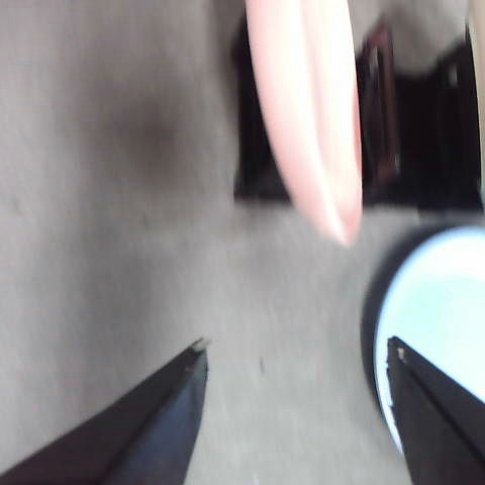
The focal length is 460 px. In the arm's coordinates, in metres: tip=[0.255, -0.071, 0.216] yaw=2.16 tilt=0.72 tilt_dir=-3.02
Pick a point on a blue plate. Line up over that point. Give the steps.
Blue plate: at (471, 300)
Spot straight below the gripper: (188, 364)
Offset right in the image ≈ 0.234 m
Offset up in the image ≈ 0.054 m
Image right, in the arm's axes = (cos(yaw), sin(yaw)) = (cos(2.16), sin(2.16)) = (-0.556, 0.831)
Image up, in the arm's axes = (-sin(yaw), cos(yaw)) = (-0.831, -0.556)
Move = offset right × image right + offset up × image up = 0.234 × (-0.556, 0.831) + 0.054 × (-0.831, -0.556) = (-0.175, 0.164) m
Goal = tip + move = (0.255, -0.071) + (-0.175, 0.164) = (0.080, 0.093) m
Distance to move = √((-0.175)² + 0.164²) = 0.240 m
Already lined up (within 0.02 m)? 0.240 ≥ 0.02, so no
